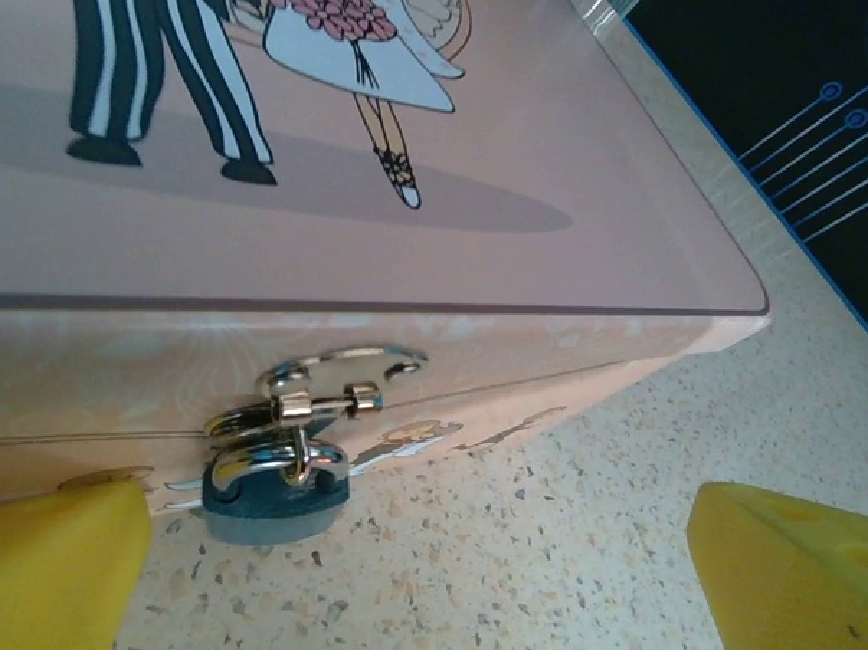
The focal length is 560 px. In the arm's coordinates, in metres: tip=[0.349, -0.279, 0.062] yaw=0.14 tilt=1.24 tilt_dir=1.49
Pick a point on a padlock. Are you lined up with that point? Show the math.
Padlock: pixel (275, 504)
Going straight down, the gripper lands at: (294, 576)
Offset right in the image ≈ -0.021 m
Offset up in the image ≈ -0.002 m
Image right, in the arm's axes = (cos(yaw), sin(yaw)) = (cos(0.14), sin(0.14)) = (0.990, 0.140)
Image up, in the arm's axes = (-sin(yaw), cos(yaw)) = (-0.140, 0.990)
Move = offset right × image right + offset up × image up = -0.021 × (0.990, 0.140) + (-0.002) × (-0.140, 0.990) = (-0.021, -0.005) m
New position = tip + move = (0.349, -0.279) + (-0.021, -0.005) = (0.328, -0.284) m
Length of the move = √((-0.021)² + (-0.005)²) = 0.022 m
Lined up (within 0.02 m)? 0.022 ≥ 0.02, so no
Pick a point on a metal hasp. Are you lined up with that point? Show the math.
Metal hasp: pixel (326, 399)
Going straight down, the gripper lands at: (294, 576)
Offset right in the image ≈ -0.023 m (measured in the arm's xy plane; from this camera angle, the point appears right of the landing spot)
Offset up in the image ≈ 0.005 m
Image right, in the arm's axes = (cos(yaw), sin(yaw)) = (cos(0.14), sin(0.14)) = (0.990, 0.140)
Image up, in the arm's axes = (-sin(yaw), cos(yaw)) = (-0.140, 0.990)
Move = offset right × image right + offset up × image up = -0.023 × (0.990, 0.140) + 0.005 × (-0.140, 0.990) = (-0.023, 0.002) m
New position = tip + move = (0.349, -0.279) + (-0.023, 0.002) = (0.326, -0.277) m
Length of the move = √((-0.023)² + 0.002²) = 0.023 m
Lined up (within 0.02 m)? 0.023 ≥ 0.02, so no
